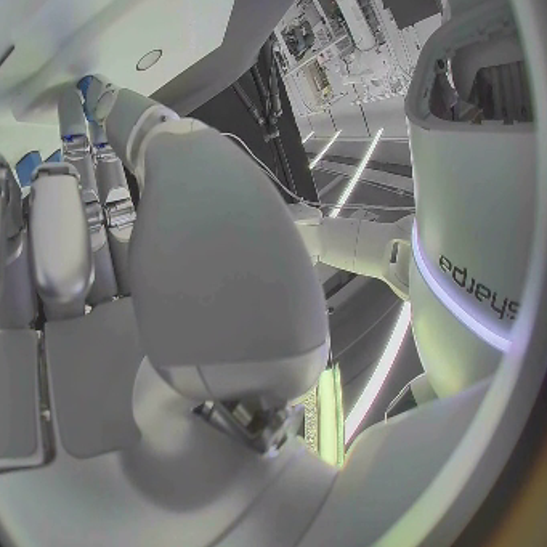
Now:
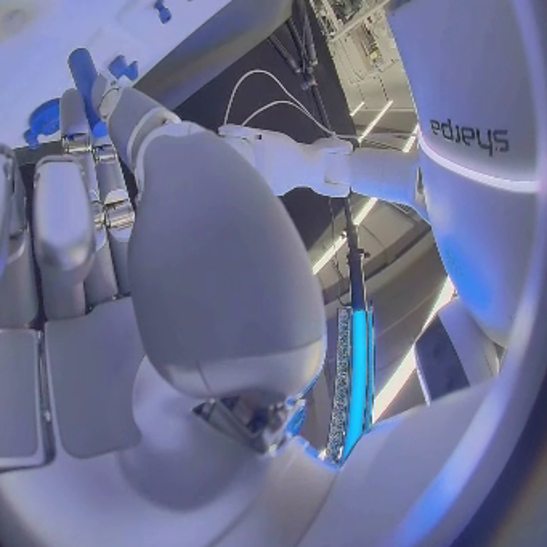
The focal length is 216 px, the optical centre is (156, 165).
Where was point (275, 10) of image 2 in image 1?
[245, 61]
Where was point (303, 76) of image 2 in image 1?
[267, 127]
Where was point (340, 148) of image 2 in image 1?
[310, 217]
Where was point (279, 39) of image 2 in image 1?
[243, 87]
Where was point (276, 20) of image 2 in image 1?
[243, 68]
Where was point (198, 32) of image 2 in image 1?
[153, 97]
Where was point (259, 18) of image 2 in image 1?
[227, 71]
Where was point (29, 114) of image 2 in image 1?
out of view
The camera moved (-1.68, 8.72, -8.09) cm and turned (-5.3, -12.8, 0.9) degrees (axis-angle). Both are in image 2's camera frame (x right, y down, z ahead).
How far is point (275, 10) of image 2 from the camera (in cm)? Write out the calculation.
Same point in image 1: (245, 61)
Lens distortion: too large to triangulate
Depth ≈ 44.0 cm
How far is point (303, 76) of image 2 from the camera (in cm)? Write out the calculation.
Same point in image 1: (267, 127)
Lens distortion: too large to triangulate
Depth ≈ 62.0 cm
